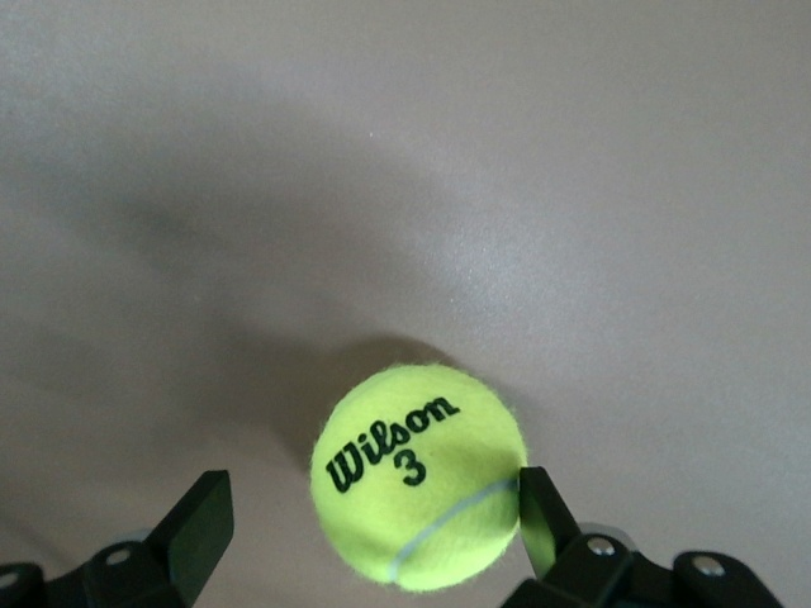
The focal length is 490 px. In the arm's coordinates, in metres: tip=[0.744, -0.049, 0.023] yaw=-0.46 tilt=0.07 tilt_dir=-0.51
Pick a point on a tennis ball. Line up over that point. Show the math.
Tennis ball: at (421, 452)
Where the gripper would land: (375, 484)
Gap right in the picture ≈ 0.012 m
Gap up in the picture ≈ 0.023 m
Picture right, in the arm's axes = (cos(yaw), sin(yaw)) = (cos(-0.46), sin(-0.46)) = (0.896, -0.444)
Picture up, in the arm's axes = (-sin(yaw), cos(yaw)) = (0.444, 0.896)
Move = gap right * picture right + gap up * picture up = 0.012 * (0.896, -0.444) + 0.023 * (0.444, 0.896) = (0.021, 0.015) m
Target = tip + move = (0.744, -0.049) + (0.021, 0.015) = (0.765, -0.034) m
Distance to move = sqrt(0.021^2 + 0.015^2) = 0.026 m
Lined up already (within 0.02 m)? 0.026 >= 0.02, so no
